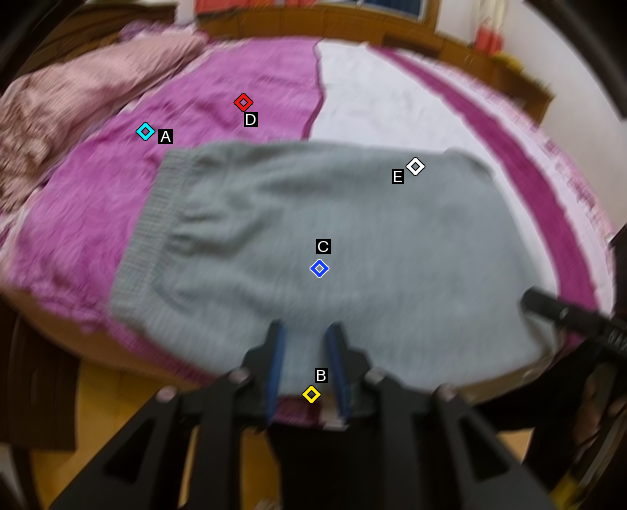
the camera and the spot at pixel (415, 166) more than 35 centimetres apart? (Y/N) N
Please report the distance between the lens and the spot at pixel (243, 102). 28.6 centimetres
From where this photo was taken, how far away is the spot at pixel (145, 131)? 24.8 centimetres
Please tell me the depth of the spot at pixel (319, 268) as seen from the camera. 13.4 centimetres
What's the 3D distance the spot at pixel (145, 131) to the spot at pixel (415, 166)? 34.7 centimetres
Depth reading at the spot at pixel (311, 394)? 10.9 centimetres
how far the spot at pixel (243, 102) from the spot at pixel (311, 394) 36.6 centimetres
